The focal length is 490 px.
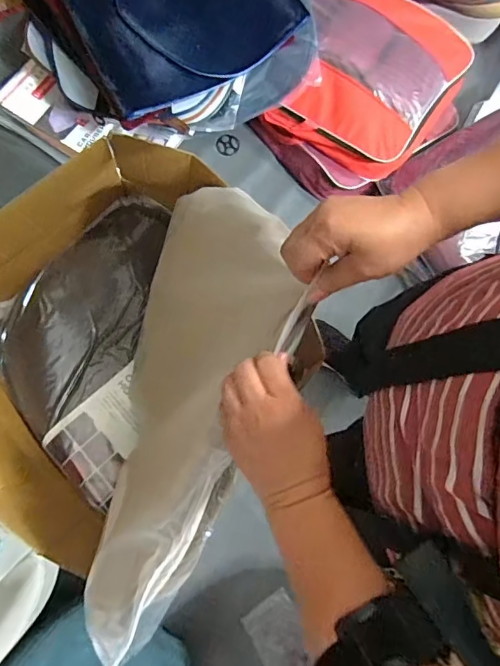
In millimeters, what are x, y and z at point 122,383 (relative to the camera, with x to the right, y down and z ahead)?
(-257, 94, 989)

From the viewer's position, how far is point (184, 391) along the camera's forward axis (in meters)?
0.639

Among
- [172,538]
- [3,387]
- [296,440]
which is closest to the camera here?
[296,440]

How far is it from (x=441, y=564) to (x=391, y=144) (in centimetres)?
101.3

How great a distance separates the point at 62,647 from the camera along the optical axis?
1.001 meters

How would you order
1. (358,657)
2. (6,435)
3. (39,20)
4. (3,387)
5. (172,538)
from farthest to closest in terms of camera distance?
(39,20), (3,387), (6,435), (172,538), (358,657)

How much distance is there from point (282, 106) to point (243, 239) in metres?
0.738

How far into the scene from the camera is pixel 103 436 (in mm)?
950

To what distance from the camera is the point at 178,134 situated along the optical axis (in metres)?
1.217

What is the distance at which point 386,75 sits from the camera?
1.140 metres

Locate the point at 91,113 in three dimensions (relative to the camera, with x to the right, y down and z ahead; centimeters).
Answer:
(-41.7, -57.8, 116.8)

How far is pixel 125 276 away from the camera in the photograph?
1.006 m

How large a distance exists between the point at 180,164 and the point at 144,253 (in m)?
0.268

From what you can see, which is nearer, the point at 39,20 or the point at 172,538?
the point at 172,538

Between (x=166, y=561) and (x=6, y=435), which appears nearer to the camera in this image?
(x=166, y=561)

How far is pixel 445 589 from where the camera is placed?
34.5 cm

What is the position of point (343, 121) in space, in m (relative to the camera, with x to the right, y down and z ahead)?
(0.227, -0.519, 1.131)

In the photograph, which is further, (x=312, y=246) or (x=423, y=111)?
(x=423, y=111)

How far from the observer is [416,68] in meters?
1.164

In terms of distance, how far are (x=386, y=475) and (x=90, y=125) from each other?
3.780ft

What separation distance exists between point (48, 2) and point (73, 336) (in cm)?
83.6

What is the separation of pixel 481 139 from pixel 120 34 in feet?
3.053

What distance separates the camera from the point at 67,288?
0.989 m
